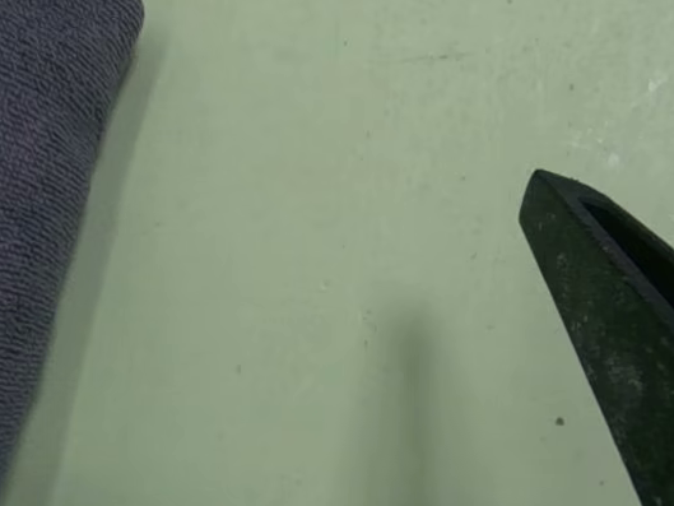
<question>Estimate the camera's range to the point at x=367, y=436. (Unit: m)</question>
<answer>0.175 meters.</answer>
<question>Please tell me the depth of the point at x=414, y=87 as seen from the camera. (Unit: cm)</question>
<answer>18.6 centimeters.</answer>
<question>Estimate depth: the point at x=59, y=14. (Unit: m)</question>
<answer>0.158 meters.</answer>
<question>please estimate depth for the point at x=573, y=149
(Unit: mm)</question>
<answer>182 millimeters.</answer>
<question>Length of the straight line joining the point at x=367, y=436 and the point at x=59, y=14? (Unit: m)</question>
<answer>0.107 meters.</answer>
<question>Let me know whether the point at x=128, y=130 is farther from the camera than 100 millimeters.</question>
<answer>Yes.</answer>
